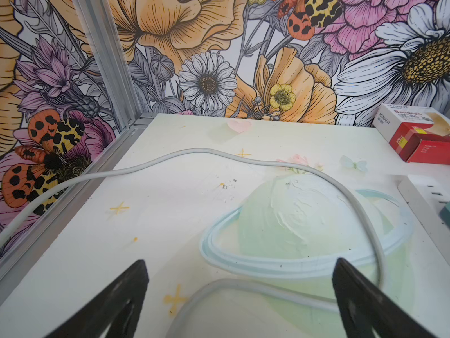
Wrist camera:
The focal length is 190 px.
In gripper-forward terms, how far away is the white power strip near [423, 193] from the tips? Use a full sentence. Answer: In the gripper's forward direction, the gap from the tips to the white power strip near [423, 193] measures 146 millimetres.
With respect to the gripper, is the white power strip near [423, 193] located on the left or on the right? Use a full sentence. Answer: Relative to the end effector, the white power strip near [423, 193] falls on the right.
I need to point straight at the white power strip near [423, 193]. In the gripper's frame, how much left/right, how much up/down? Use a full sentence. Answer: The in-plane displacement from the gripper axis to the white power strip near [423, 193] amounts to 242 millimetres to the right and 58 millimetres down.
